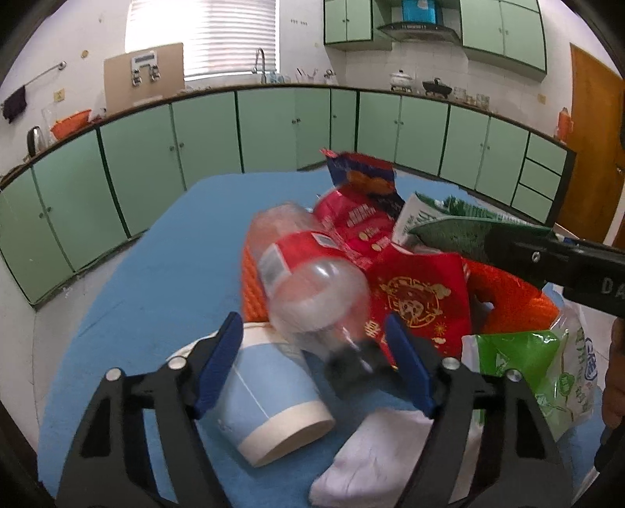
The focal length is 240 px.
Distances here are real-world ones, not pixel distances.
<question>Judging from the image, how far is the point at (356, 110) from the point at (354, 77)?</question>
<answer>2.7 feet</answer>
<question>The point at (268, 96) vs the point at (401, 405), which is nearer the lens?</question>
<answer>the point at (401, 405)</answer>
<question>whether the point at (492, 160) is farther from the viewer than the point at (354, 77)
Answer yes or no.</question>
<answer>no</answer>
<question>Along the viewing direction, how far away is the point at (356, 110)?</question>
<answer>6.9 feet</answer>
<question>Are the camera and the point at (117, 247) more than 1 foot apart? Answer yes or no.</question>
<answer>yes</answer>
